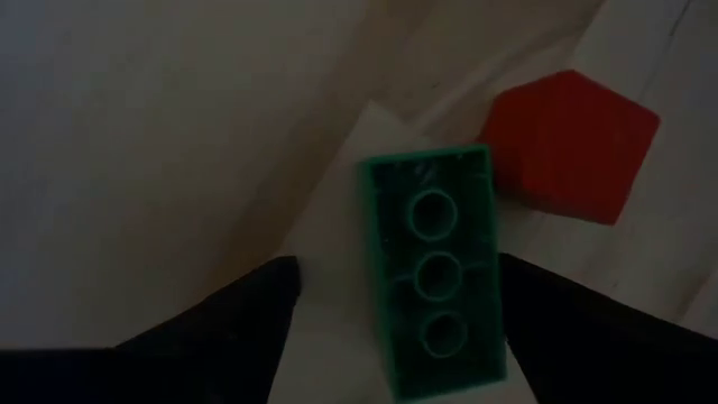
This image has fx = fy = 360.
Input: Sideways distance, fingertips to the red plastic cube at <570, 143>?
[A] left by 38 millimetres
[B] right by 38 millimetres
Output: B
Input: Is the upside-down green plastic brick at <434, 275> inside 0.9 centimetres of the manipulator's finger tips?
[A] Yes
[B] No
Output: B
